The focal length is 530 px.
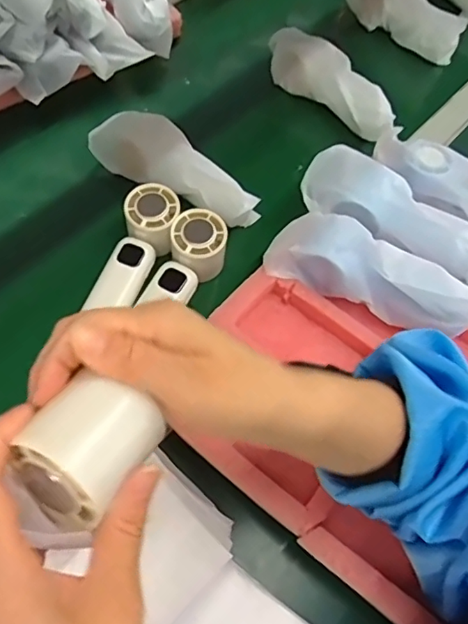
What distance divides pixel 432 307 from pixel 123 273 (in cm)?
27.8

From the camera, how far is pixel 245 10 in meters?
1.033

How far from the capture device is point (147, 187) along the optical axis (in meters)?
0.519

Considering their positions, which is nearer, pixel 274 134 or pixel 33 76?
pixel 33 76

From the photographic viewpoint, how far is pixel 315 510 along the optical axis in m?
0.409

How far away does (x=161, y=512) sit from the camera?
1.303 ft

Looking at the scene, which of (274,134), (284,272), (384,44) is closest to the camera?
(284,272)

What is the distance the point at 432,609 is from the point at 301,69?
1.945 ft

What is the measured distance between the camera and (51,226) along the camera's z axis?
56.4 cm

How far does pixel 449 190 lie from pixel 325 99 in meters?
0.220

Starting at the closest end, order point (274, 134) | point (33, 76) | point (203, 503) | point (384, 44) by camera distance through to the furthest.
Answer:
1. point (203, 503)
2. point (33, 76)
3. point (274, 134)
4. point (384, 44)

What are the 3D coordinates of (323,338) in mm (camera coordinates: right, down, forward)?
(83, 25, 510)

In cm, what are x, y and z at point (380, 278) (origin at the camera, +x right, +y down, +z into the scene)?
(12.8, -2.9, 48.5)

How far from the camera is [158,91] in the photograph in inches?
28.48

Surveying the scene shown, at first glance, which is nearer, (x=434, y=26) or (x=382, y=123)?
(x=382, y=123)

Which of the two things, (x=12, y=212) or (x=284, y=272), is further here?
(x=12, y=212)

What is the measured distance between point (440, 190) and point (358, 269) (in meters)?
0.152

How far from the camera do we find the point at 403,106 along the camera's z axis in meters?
0.876

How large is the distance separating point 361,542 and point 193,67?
2.887 feet

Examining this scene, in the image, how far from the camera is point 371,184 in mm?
524

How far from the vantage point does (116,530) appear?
0.221 m

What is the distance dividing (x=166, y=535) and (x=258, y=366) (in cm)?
20.3

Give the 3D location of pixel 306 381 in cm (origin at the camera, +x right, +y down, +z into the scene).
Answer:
(3.8, 3.7, 29.1)
